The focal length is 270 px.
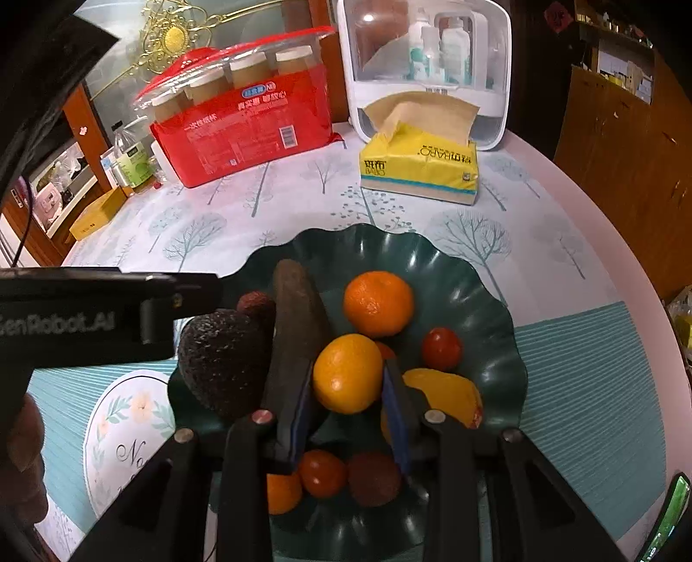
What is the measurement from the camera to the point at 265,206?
1.000 ft

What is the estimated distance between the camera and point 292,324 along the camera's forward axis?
157 millimetres

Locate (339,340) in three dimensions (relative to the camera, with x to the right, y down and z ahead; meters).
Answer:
(-0.003, 0.019, 0.116)

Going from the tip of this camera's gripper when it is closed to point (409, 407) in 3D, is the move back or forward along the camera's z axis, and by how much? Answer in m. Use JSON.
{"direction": "back", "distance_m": 0.047}

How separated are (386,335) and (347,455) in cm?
7.9

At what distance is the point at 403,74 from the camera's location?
1.080 feet

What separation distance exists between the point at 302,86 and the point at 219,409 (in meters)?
0.405

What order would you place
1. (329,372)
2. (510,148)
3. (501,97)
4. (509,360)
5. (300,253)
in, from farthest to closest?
(510,148)
(501,97)
(300,253)
(509,360)
(329,372)

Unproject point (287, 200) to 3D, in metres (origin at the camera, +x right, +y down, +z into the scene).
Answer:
(-0.074, -0.120, 0.307)

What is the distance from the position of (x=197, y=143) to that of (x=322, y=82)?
21.5cm

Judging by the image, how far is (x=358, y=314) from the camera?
0.164 metres

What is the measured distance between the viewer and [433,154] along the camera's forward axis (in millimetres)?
239

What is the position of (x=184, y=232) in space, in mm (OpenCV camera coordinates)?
(-223, -89, 305)

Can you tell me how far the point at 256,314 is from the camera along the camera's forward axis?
0.173 meters

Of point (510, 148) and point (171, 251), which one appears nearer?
point (171, 251)

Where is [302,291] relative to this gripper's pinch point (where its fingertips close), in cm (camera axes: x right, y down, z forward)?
(-3.1, -4.0, 4.5)

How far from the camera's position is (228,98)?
0.887 feet

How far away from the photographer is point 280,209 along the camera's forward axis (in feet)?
0.970

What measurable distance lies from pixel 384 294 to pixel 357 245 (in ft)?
0.228

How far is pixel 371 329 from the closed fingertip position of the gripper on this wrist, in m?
0.040

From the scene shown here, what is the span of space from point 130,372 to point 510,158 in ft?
1.956

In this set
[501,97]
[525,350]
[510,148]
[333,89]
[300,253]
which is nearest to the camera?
[525,350]

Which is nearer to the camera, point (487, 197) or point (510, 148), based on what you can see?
point (487, 197)

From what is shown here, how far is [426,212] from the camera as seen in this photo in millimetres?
263

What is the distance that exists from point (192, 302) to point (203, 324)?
0.056 metres

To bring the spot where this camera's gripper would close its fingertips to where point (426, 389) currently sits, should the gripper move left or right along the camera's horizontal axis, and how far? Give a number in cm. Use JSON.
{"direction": "right", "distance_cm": 3.6}

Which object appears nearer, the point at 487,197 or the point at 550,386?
the point at 550,386
